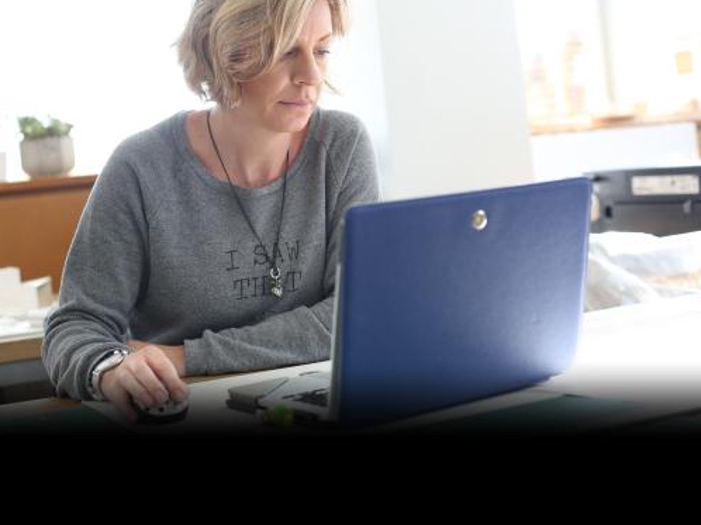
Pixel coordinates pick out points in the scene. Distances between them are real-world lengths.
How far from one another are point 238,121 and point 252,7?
0.20 meters

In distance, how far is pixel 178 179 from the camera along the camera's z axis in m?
1.80

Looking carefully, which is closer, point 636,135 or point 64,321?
point 64,321

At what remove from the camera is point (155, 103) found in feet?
12.3

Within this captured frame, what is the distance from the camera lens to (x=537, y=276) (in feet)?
4.13

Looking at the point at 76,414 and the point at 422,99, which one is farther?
the point at 422,99

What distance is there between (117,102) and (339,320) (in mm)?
2754

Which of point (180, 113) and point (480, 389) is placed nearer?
point (480, 389)

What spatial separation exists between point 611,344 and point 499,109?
1.35 metres

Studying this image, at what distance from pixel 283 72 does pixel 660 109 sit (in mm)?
2865

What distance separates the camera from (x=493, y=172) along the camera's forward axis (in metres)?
2.85

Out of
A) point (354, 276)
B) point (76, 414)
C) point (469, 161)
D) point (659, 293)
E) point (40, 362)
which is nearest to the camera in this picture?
point (354, 276)

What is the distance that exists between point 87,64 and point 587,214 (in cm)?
268

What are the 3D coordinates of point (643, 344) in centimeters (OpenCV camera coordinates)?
(38, 11, 155)

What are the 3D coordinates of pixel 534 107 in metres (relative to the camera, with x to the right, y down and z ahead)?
(0.67, -0.56, 4.33)

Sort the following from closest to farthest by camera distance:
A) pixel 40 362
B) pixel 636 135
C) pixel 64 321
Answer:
1. pixel 64 321
2. pixel 40 362
3. pixel 636 135

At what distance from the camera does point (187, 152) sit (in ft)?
5.98

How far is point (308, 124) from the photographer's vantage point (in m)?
1.93

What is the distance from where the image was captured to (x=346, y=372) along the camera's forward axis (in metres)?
1.14

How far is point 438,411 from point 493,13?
1760mm

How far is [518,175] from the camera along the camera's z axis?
286 cm

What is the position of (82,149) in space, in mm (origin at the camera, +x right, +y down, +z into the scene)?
(-837, -352, 3711)

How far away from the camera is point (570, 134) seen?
143 inches
